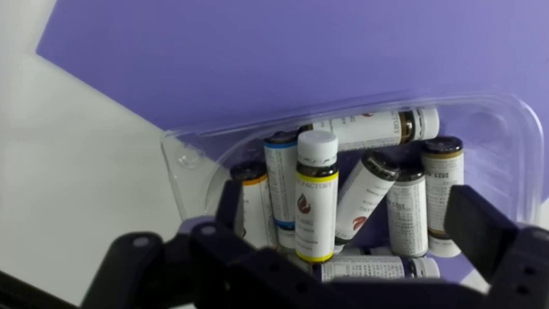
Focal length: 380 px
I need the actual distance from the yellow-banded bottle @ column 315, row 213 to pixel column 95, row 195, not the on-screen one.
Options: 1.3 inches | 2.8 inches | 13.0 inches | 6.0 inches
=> 6.0 inches
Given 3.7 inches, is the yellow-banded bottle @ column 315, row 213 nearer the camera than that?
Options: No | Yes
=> No
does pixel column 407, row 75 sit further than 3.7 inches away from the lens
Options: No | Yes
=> Yes
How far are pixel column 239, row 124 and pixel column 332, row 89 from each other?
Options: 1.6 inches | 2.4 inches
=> 2.4 inches
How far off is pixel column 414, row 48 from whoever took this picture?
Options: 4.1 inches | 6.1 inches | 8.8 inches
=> 8.8 inches
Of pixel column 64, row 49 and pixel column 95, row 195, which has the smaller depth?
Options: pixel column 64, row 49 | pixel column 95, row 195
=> pixel column 64, row 49
